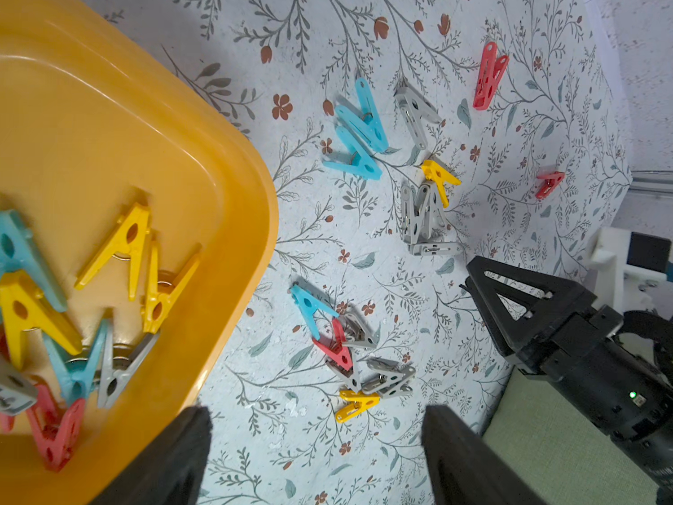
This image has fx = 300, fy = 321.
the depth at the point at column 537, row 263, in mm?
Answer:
The depth is 515 mm.
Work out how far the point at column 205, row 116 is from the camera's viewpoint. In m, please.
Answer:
About 0.135 m.
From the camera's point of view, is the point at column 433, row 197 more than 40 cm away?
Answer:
No
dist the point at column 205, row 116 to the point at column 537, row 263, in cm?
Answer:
Looks like 55.1 cm.
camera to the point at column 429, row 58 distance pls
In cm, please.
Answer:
Roughly 28.2 cm.
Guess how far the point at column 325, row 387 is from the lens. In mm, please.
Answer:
About 312 mm from the camera.
